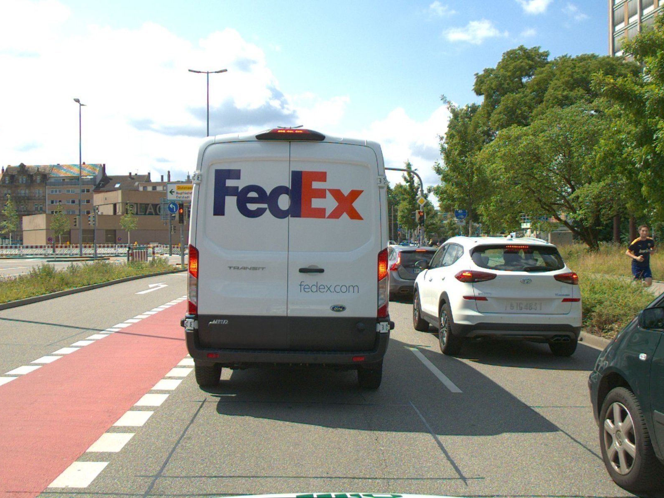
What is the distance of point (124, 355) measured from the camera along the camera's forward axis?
8.91 meters

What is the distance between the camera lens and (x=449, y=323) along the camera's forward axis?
9.51 meters

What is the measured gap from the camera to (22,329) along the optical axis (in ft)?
37.0

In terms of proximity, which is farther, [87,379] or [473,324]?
[473,324]

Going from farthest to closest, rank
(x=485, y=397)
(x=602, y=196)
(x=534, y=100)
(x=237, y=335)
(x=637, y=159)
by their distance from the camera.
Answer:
(x=534, y=100) → (x=602, y=196) → (x=637, y=159) → (x=485, y=397) → (x=237, y=335)

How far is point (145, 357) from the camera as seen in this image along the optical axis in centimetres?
880

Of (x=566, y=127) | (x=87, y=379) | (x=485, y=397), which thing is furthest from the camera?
(x=566, y=127)

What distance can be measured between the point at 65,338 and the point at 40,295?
6741 mm

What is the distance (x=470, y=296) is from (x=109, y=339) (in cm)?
555

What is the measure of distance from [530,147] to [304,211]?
29.6 metres

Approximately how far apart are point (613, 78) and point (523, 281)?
10.4ft

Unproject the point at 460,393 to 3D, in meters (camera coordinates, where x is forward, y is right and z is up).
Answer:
(7.04, 1.34, -1.43)

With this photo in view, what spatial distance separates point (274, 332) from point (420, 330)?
21.4 feet

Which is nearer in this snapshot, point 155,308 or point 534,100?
point 155,308

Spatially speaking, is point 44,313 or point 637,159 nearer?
point 637,159

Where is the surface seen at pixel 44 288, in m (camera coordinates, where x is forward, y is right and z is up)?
(17.93, -7.77, -1.02)

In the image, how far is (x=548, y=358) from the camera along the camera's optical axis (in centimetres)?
911

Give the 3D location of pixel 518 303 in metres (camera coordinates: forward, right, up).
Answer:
(9.04, 2.50, -0.70)

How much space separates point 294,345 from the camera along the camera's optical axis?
615cm

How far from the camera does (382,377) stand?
6.89 meters

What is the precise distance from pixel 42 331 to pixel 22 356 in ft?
7.49

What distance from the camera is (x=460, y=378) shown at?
25.8 ft

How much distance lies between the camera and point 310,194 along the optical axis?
6.31 metres
